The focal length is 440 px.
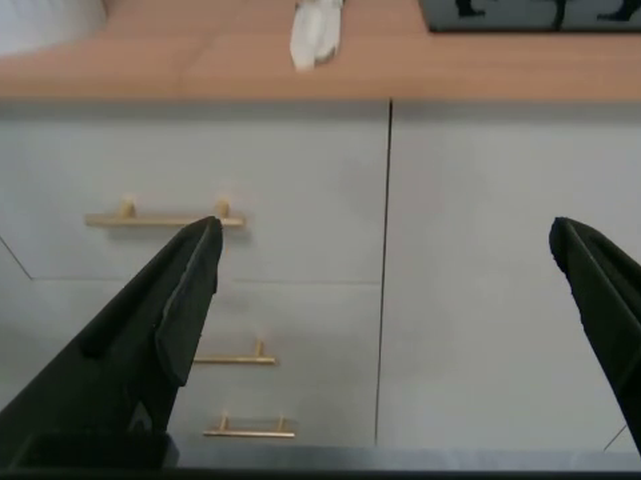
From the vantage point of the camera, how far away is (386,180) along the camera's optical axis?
35.8 cm

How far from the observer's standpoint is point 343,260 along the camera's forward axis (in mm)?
434

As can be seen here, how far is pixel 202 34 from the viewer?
1.206 ft

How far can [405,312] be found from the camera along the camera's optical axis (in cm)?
48.8

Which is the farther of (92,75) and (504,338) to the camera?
(504,338)

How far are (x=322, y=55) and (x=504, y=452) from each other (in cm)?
80.2

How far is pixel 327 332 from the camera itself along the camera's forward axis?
0.526 metres

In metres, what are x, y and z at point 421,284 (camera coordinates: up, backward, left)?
(-0.048, -0.451, -0.107)

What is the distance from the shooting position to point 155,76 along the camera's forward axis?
0.992 ft

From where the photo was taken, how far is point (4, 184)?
40.3cm

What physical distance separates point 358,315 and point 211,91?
0.296m

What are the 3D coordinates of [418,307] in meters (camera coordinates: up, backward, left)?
(-0.076, -0.478, -0.111)

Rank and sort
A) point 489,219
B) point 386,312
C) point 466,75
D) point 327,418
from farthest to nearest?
1. point 327,418
2. point 386,312
3. point 489,219
4. point 466,75

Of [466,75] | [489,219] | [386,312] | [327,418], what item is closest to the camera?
[466,75]

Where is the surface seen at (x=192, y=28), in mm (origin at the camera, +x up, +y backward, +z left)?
(180, -378, 107)

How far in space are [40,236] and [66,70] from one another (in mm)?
200

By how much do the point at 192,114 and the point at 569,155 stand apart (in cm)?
28.7

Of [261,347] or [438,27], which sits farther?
[261,347]

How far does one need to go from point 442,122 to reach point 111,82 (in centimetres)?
23.1

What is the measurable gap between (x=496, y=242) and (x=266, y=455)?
26.54 inches

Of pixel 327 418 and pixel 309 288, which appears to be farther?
pixel 327 418

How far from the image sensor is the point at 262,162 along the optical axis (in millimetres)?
357

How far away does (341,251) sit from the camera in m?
0.424
